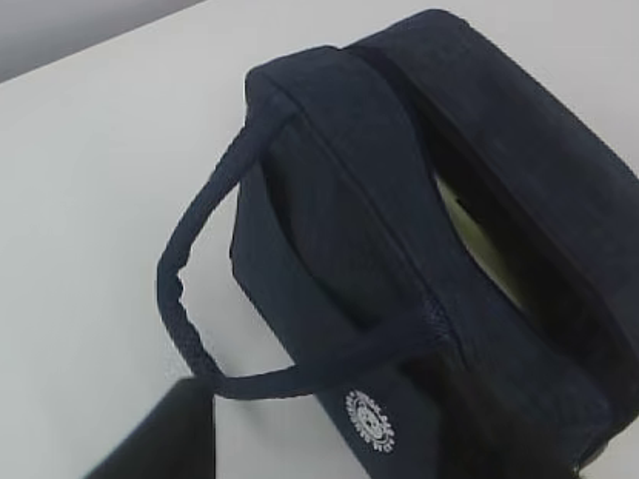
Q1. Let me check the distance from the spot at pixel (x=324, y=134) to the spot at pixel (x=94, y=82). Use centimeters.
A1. approximately 32.0 cm

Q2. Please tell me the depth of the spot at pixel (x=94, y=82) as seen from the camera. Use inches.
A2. approximately 22.4 in

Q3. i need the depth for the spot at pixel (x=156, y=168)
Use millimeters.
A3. approximately 527 mm

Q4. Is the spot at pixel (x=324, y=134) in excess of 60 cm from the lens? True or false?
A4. false

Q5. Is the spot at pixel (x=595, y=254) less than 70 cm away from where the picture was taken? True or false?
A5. true

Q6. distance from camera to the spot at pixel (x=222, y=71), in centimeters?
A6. approximately 57.9 cm

